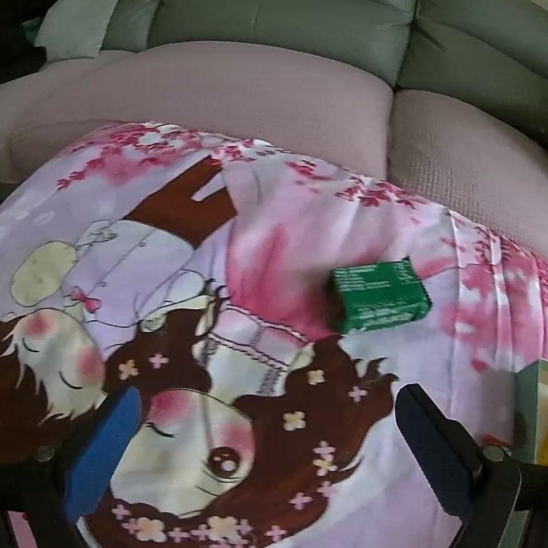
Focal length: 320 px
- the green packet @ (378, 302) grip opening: 4.8 cm
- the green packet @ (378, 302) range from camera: 20.5 cm
